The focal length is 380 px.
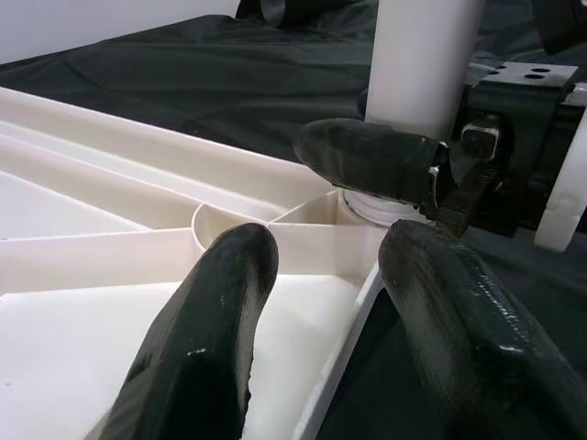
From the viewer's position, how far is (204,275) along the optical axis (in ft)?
0.23

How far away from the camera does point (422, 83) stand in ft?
0.42

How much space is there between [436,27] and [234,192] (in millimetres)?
128

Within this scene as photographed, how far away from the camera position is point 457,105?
0.431 feet

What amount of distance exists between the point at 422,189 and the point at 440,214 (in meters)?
0.01

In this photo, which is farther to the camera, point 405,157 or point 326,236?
point 326,236

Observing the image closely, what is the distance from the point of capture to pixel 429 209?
12.4cm

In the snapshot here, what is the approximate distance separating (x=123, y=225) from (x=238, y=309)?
0.470ft

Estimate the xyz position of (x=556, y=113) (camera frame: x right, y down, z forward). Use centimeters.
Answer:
(7.6, -3.1, 10.8)

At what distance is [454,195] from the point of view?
4.75 inches

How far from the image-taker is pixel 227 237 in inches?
3.45

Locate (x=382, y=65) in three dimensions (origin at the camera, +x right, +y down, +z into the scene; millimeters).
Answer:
(31, -56, 134)

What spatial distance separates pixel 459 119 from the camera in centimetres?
13.3

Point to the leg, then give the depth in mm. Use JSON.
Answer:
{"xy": [421, 54], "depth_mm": 123}

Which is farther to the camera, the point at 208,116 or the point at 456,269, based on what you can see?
the point at 208,116

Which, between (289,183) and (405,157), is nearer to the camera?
(405,157)

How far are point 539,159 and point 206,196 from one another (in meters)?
0.15

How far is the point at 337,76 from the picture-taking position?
0.35 m
